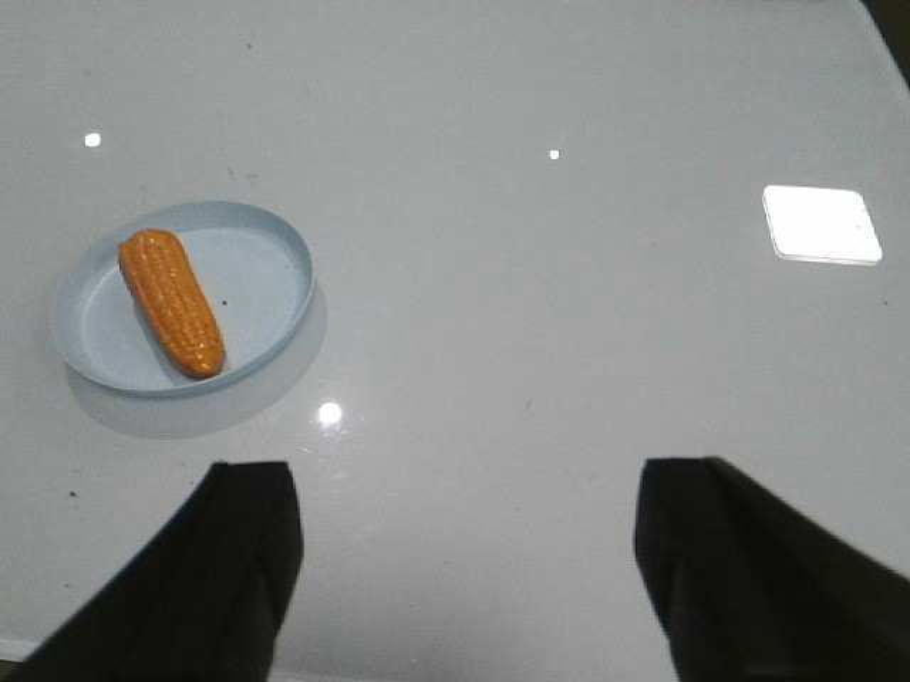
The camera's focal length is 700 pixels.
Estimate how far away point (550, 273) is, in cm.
54.0
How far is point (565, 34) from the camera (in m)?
0.769
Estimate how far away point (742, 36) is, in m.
0.764
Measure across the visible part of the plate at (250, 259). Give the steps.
True span ≈ 17.9 cm
Opposite edges: (54, 299), (307, 299)
Apparent span = 307 − 54 = 253 px
